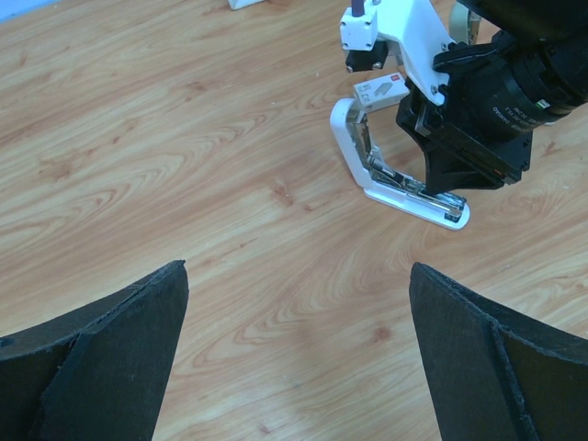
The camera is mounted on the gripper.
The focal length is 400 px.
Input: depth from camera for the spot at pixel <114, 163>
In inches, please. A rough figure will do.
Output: It's roughly 18 inches from the lens.
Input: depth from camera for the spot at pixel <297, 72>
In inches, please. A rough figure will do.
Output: It's roughly 19 inches from the lens.
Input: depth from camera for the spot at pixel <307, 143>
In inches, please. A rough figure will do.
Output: It's roughly 17 inches from the lens.
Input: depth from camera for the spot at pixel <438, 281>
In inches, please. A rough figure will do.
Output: It's roughly 5 inches from the lens.
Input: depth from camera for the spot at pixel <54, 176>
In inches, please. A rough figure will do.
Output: It's roughly 18 inches from the lens.
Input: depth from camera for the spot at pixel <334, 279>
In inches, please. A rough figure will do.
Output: It's roughly 15 inches from the lens.
